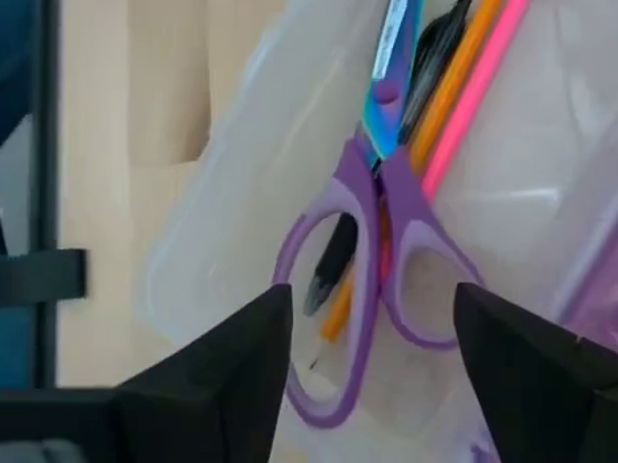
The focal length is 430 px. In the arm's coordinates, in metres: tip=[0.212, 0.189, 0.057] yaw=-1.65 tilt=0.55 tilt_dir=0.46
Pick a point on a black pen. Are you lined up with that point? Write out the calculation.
Black pen: at (437, 44)
Spot straight below the gripper: (406, 289)
Error right in the image ≈ 0.014 m
Error up in the image ≈ 0.095 m
Image right, in the arm's axes = (cos(yaw), sin(yaw)) = (cos(-1.65), sin(-1.65)) = (-0.079, -0.997)
Image up, in the arm's axes = (-sin(yaw), cos(yaw)) = (0.997, -0.079)
Move = error right × image right + error up × image up = 0.014 × (-0.079, -0.997) + 0.095 × (0.997, -0.079) = (0.094, -0.021) m
Goal = tip + move = (0.212, 0.189) + (0.094, -0.021) = (0.306, 0.168) m
Distance to move = √(0.094² + (-0.021)²) = 0.096 m
Lined up (within 0.02 m)? 0.096 ≥ 0.02, so no
